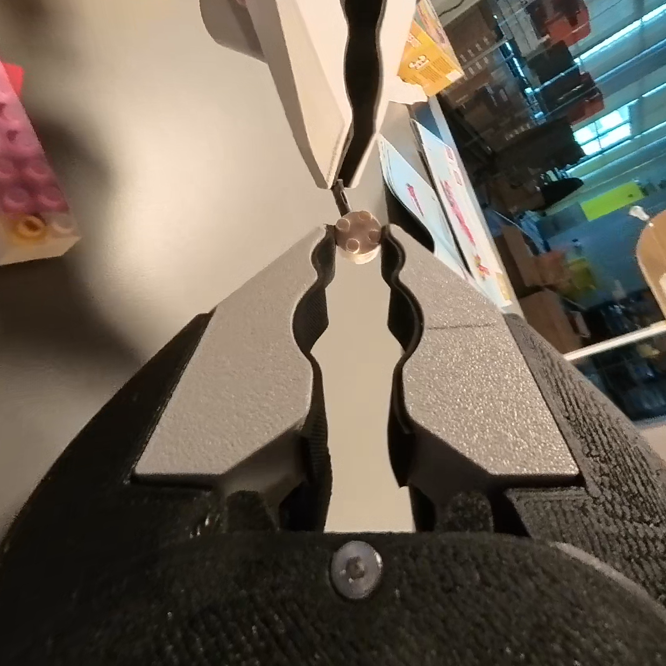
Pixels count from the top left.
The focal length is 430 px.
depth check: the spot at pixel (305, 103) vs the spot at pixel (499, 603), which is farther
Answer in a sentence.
Comparing the spot at pixel (499, 603) and the spot at pixel (305, 103), the more distant object is the spot at pixel (305, 103).
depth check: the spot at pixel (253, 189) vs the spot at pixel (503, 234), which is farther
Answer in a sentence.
Comparing the spot at pixel (503, 234) and the spot at pixel (253, 189), the more distant object is the spot at pixel (503, 234).
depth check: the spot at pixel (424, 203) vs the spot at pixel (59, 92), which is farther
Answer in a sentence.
Comparing the spot at pixel (59, 92) and the spot at pixel (424, 203), the more distant object is the spot at pixel (424, 203).
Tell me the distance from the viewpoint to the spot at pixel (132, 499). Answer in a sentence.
Relative to the camera, the spot at pixel (132, 499) sits at a depth of 67 millimetres.
